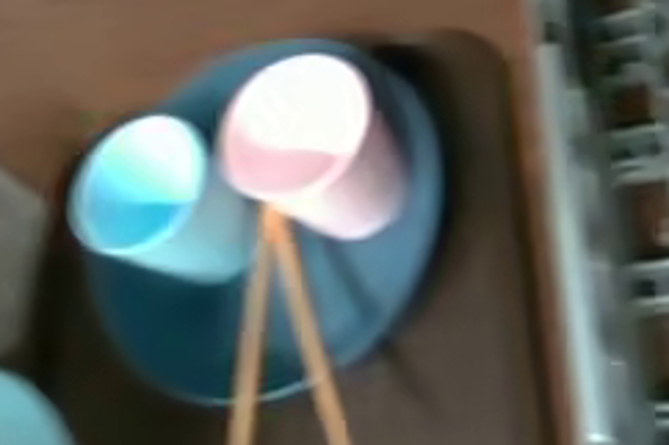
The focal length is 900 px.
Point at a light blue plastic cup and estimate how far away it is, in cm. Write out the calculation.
Location: (156, 214)
Edges: (81, 168), (253, 222)
Apparent span = √((253 − 81)² + (222 − 168)²) = 180 px
Physical span ≈ 9.5 cm
Depth = focal length × physical span ÷ apparent span = 900 × 9.5 ÷ 180 = 47.5 cm
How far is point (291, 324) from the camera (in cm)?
47.4
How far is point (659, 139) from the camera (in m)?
0.416
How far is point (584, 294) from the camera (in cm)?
31.6
